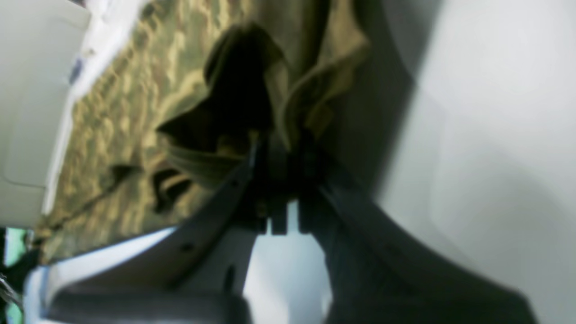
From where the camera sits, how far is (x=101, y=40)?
604mm

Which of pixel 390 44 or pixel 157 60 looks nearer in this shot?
pixel 390 44

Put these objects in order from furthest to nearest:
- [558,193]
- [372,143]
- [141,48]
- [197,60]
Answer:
[141,48] → [197,60] → [372,143] → [558,193]

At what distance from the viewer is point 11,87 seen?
0.606m

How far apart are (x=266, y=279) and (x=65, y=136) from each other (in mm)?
723

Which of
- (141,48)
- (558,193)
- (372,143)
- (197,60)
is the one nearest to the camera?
(558,193)

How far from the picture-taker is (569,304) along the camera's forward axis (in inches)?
2.87

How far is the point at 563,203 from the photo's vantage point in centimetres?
7.8

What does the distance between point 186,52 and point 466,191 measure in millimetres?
279

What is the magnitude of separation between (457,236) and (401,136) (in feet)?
0.156

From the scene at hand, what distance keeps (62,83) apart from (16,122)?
0.159 metres

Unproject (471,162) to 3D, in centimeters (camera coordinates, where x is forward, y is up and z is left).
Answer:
(9.6, 0.0, -7.2)

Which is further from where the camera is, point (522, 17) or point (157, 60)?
point (157, 60)

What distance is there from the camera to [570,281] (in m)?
0.074

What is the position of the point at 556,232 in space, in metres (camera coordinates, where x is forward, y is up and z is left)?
(0.078, -0.023, -0.086)

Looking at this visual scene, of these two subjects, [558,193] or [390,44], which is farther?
[390,44]

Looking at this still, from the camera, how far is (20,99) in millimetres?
612

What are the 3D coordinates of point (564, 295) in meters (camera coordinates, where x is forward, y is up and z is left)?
(0.074, -0.041, -0.085)

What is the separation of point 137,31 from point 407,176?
1.555ft

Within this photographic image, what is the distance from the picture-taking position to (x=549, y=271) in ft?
0.252

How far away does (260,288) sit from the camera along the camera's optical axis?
0.479ft

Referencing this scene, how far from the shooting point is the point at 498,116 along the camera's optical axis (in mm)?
94
